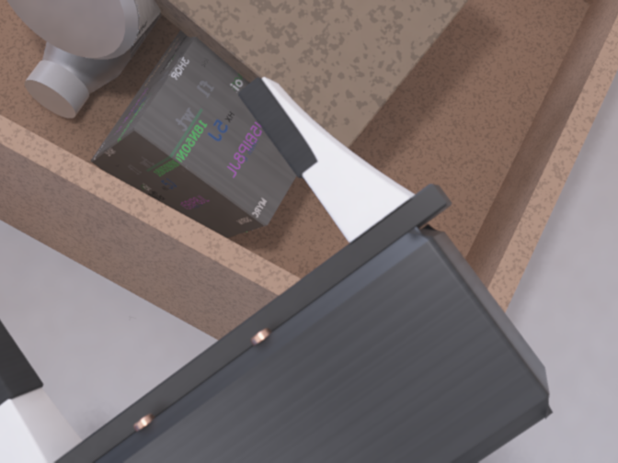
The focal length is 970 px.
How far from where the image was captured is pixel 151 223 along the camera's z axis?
37.9 centimetres

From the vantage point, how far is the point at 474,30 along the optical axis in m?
0.567

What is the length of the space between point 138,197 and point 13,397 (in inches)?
6.27

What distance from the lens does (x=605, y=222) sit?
53.9 cm

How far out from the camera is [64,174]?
381 mm

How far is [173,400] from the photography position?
0.222 metres

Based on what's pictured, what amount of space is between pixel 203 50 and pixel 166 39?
0.371ft

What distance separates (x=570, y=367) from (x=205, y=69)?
24.5 centimetres

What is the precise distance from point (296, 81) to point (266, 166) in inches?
2.04

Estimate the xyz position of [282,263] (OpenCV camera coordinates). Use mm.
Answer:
(-14, 17, 504)

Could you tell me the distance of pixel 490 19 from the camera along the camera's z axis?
0.571 metres

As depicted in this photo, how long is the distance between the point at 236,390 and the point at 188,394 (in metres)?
0.013

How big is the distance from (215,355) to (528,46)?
1.325 feet

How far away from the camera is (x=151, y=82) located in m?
0.470

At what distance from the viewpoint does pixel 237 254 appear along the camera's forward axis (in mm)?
379

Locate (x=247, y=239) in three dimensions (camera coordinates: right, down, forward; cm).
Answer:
(-3.2, 0.4, 50.6)

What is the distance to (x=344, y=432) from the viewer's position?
8.04 inches

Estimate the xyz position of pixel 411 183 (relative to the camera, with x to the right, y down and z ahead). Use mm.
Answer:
(56, -26, 529)
